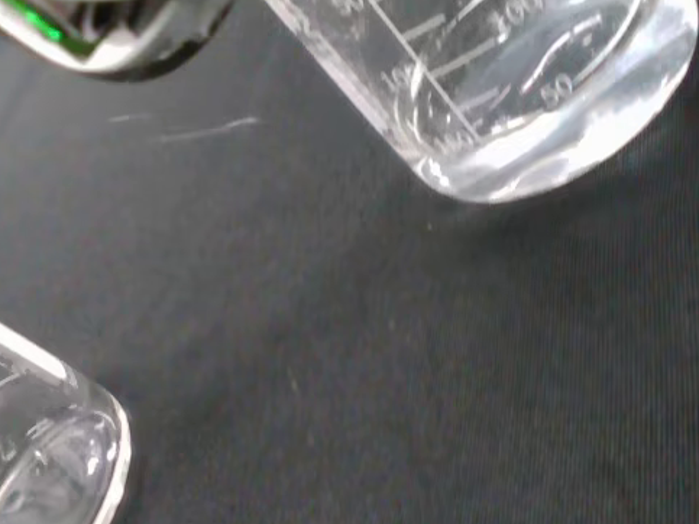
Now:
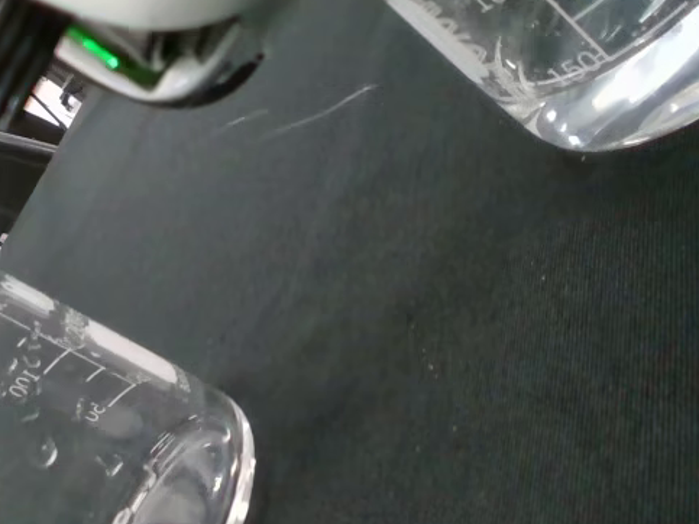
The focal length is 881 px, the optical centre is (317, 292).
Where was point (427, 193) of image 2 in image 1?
[301, 231]
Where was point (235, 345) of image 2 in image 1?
[112, 341]
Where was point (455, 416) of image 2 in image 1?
[312, 429]
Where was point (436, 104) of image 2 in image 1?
[314, 151]
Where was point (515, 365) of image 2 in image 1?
[364, 393]
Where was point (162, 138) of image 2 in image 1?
[36, 116]
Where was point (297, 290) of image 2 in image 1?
[176, 298]
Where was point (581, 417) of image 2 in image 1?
[411, 441]
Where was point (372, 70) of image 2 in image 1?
[257, 102]
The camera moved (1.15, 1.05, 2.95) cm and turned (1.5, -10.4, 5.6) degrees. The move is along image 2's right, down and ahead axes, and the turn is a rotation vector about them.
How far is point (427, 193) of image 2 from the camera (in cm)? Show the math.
In image 1: (301, 231)
Lens distortion: small
With the camera's turn undone = (301, 231) rotated by (-1.5, 10.4, -5.6) degrees = (457, 248)
Shift in y = 248 − 193 = 55 px
Pixels from centre = 248 − 292 = -44 px
Depth = (focal length × move down − pixels from centre × move ahead) ÷ shift = (881 × 1.05 − (-44) × 2.95) ÷ 55 = (925.05 − (-129.8)) ÷ 55 = 1054.85 ÷ 55 = 19.2 cm
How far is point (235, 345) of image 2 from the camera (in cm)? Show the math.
In image 1: (112, 341)
Lens distortion: small
With the camera's turn undone = (112, 341) rotated by (-1.5, 10.4, -5.6) degrees = (282, 374)
Shift in x = 282 − 235 = 47 px
Pixels from centre = 282 − 317 = -35 px
Depth = (focal length × move right − pixels from centre × move ahead) ÷ shift = (881 × 1.15 − (-35) × 2.95) ÷ 47 = (1013.15 − (-103.25)) ÷ 47 = 1116.4 ÷ 47 = 23.8 cm
